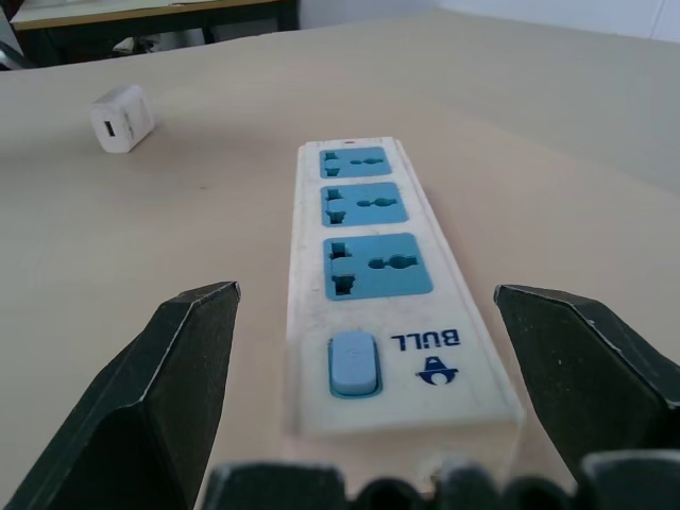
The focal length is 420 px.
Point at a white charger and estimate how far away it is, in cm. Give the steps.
Location: (122, 118)
Edges: (110, 91), (133, 147)
Size in pixels = √((133 − 110)² + (147 − 91)²) = 61 px
True size ≈ 4.6 cm
Distance = focal length × true size ÷ size in pixels = 420 × 4.6 ÷ 61 = 31.7 cm
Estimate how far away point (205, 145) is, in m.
0.32
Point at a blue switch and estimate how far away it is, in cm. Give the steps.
Location: (353, 361)
Edges: (328, 364), (378, 364)
Size in pixels = 378 − 328 = 50 px
True size ≈ 1.2 cm
Distance = focal length × true size ÷ size in pixels = 420 × 1.2 ÷ 50 = 10.1 cm
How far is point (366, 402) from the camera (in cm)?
9.7
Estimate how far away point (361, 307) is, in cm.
12.2
